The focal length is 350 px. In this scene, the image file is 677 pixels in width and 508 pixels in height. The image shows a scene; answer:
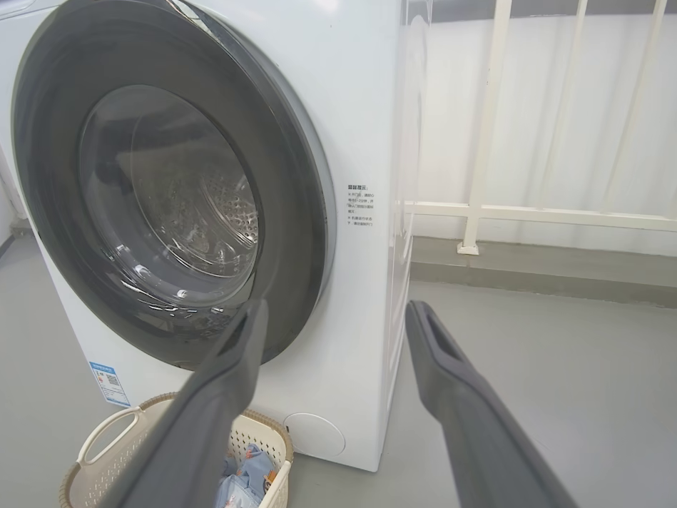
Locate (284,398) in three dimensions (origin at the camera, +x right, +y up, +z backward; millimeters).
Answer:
(-85, -226, -546)

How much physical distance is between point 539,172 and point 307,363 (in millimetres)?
983

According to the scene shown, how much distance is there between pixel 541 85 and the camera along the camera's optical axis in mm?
1002

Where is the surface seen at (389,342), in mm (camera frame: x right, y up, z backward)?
(73, -128, -509)

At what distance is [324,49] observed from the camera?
33.1 centimetres

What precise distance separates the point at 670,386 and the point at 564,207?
0.56 metres

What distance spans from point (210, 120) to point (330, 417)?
1.474ft

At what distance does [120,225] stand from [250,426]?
0.37 m

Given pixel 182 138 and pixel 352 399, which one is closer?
pixel 182 138

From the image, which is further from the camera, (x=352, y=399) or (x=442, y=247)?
(x=442, y=247)

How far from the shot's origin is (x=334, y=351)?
18.86 inches

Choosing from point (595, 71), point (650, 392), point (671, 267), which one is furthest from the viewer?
point (671, 267)

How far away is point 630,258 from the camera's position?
1163 mm

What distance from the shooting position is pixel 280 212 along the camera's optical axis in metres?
0.37

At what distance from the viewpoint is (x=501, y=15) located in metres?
0.91

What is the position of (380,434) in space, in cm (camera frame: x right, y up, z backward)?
(6.3, -27.7, -53.8)

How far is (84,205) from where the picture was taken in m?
0.49

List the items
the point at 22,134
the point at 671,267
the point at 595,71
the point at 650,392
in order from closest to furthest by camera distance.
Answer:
1. the point at 22,134
2. the point at 650,392
3. the point at 595,71
4. the point at 671,267

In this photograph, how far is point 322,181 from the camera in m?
0.37

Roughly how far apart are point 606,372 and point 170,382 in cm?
93.9

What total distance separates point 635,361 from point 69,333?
1.46 metres

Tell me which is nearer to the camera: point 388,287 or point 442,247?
point 388,287

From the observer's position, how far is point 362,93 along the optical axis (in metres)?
0.34
